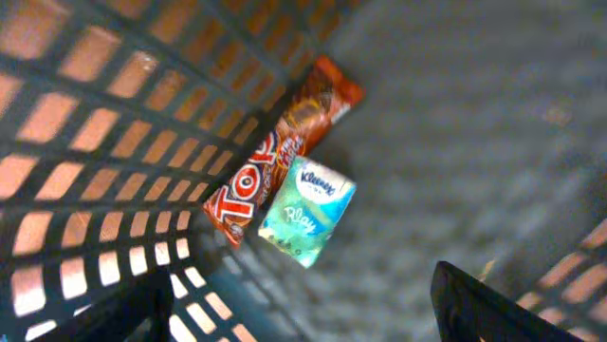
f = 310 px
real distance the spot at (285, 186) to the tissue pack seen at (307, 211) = 2.7 centimeters
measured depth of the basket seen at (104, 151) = 17.4 centimeters
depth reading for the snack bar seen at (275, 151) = 25.5 centimeters
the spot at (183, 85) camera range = 18.4 centimeters
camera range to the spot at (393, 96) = 25.2 centimeters
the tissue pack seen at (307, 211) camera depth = 23.7 centimeters
